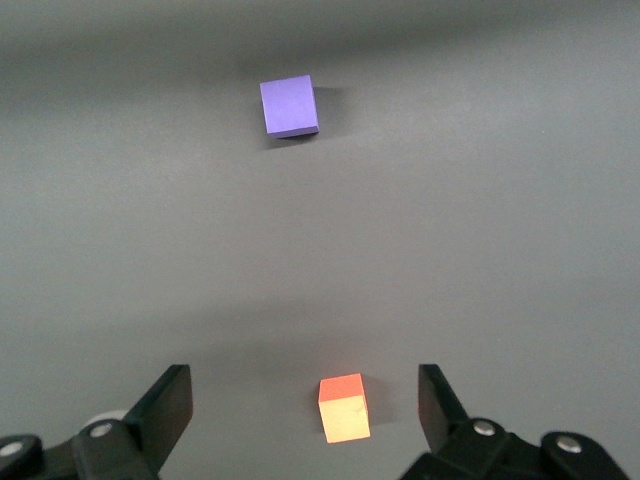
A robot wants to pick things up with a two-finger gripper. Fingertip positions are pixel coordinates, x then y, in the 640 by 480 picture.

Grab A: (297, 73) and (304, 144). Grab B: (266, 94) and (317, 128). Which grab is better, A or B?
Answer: A

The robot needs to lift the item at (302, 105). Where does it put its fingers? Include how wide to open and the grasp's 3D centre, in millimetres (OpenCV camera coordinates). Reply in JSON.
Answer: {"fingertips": [[260, 115], [324, 105]], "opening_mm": 83, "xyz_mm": [-39, -168, 495]}

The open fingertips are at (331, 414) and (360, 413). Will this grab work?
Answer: No

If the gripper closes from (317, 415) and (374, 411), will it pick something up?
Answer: Yes

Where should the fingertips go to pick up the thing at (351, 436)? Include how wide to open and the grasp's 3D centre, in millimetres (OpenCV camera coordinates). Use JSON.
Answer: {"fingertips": [[316, 411], [373, 402]], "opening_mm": 82, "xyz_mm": [32, 235, 549]}

